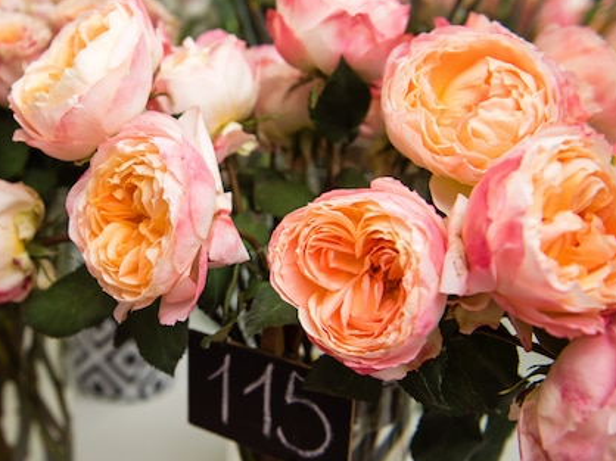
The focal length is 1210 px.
Can you estimate how wide the pink rose at pixel (154, 215) actually is in millimetres?
The pink rose at pixel (154, 215) measures 87 mm across.
Looking at this photo, what's the depth of the green leaf at pixel (68, 305) in millimetres?
The estimated depth of the green leaf at pixel (68, 305) from the camera is 561 mm.
Measure the black chalkboard price tag at pixel (268, 407) for me, longest side. Give it in millimetres.
In real life, the black chalkboard price tag at pixel (268, 407) is about 89 mm long.
Identify whichever of the pink rose at pixel (154, 215) and the black chalkboard price tag at pixel (268, 407) lies farther from the camera.
Of the pair the pink rose at pixel (154, 215) and the black chalkboard price tag at pixel (268, 407), the one farther out is the black chalkboard price tag.
